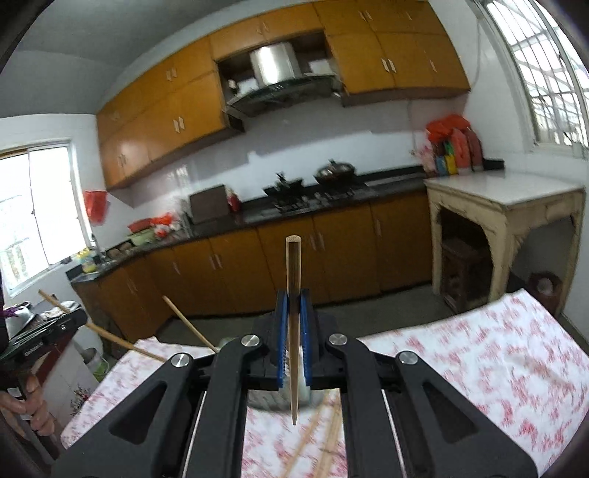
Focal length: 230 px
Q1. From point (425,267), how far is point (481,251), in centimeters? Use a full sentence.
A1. The actual distance between point (425,267) and point (481,251) is close to 56.6 centimeters.

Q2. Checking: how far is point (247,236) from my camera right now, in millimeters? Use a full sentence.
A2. From the lens, point (247,236) is about 1548 millimeters away.

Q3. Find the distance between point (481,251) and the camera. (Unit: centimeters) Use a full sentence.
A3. From where the picture was taken, point (481,251) is about 92.5 centimeters away.

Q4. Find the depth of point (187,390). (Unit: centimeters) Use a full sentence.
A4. From the viewpoint of this photo, point (187,390) is 5.4 centimeters away.

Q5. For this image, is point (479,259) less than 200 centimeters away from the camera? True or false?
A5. true

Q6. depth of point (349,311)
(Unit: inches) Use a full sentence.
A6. Looking through the camera, point (349,311) is about 61.2 inches away.

